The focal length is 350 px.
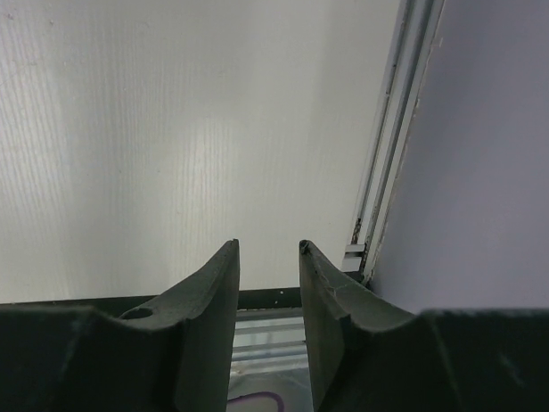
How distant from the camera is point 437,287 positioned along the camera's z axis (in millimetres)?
366

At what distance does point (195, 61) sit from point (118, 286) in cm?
23.3

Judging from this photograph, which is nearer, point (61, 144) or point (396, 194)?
point (61, 144)

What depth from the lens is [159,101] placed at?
0.941 feet

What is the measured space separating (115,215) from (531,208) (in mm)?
350

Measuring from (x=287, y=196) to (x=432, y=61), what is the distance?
0.204m

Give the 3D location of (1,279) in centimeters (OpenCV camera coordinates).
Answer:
(-25.6, 6.9, 32.2)

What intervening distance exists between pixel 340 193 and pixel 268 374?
266 millimetres

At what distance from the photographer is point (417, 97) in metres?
0.372

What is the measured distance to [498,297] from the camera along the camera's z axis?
296 millimetres

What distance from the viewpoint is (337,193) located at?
1.197 ft

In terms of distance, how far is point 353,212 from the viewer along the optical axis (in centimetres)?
38.0

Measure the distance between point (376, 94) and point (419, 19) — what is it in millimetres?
82

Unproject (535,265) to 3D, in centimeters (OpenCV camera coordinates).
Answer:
(20.0, 4.6, 26.5)

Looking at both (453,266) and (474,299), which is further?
(453,266)

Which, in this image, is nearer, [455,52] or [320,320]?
[320,320]

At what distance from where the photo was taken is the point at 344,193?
0.367 meters

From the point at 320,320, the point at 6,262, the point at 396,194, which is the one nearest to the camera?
the point at 320,320

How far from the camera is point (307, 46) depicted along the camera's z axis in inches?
11.61

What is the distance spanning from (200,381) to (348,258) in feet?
1.239

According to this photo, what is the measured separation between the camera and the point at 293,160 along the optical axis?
0.337 metres

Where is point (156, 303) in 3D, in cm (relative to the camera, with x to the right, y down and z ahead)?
(-2.8, 2.3, 8.2)

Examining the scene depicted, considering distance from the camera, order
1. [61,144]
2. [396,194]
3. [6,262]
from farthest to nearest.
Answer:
[396,194]
[6,262]
[61,144]
